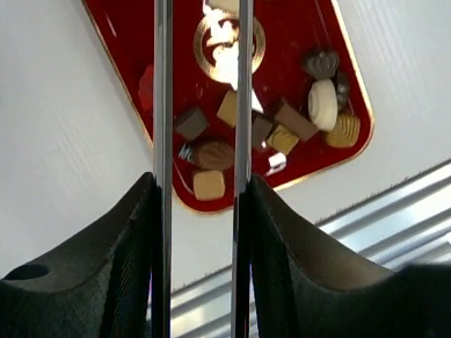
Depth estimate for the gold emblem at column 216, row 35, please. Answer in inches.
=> Estimated at 13.6 in.
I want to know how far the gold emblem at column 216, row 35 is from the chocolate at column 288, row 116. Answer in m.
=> Approximately 0.082 m.
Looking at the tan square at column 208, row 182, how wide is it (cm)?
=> Probably around 2.4 cm.
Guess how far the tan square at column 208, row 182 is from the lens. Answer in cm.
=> The camera is 36.6 cm from the tan square at column 208, row 182.
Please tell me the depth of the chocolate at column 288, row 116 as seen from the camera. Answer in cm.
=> The camera is 34.4 cm from the chocolate at column 288, row 116.
